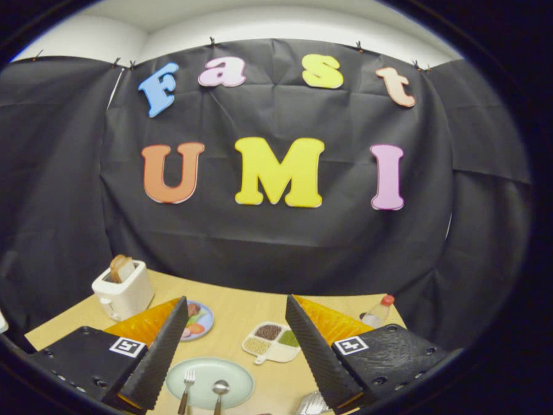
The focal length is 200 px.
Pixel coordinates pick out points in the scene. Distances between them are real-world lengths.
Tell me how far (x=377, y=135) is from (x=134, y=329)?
942 mm

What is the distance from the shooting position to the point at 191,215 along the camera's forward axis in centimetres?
78.4

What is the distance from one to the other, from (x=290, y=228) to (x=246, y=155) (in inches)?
14.82

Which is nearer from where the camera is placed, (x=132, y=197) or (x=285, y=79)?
(x=285, y=79)

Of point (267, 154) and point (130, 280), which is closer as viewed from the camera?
point (130, 280)

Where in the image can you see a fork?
(188,382)

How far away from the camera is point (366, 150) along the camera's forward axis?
2.404 feet

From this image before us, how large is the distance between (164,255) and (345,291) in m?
0.89

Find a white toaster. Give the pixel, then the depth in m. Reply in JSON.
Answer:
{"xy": [123, 290], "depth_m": 0.327}

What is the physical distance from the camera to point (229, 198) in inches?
30.48

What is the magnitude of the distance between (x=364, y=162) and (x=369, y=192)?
14.0cm

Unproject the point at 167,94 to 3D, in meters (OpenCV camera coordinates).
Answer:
(-0.506, -0.655, 0.711)

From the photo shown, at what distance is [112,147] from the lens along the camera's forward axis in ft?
2.29

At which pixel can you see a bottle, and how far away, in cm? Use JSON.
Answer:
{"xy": [377, 312], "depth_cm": 36.0}

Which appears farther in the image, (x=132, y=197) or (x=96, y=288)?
(x=132, y=197)

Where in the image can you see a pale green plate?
[230, 376]

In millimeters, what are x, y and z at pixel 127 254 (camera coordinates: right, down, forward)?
(-791, 297, 814)

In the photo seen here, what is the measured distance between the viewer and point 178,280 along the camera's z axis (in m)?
0.68

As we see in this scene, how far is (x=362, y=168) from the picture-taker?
2.432ft

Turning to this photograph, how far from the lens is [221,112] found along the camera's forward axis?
2.383ft

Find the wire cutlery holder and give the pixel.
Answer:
(312, 404)

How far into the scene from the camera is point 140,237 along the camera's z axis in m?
0.80
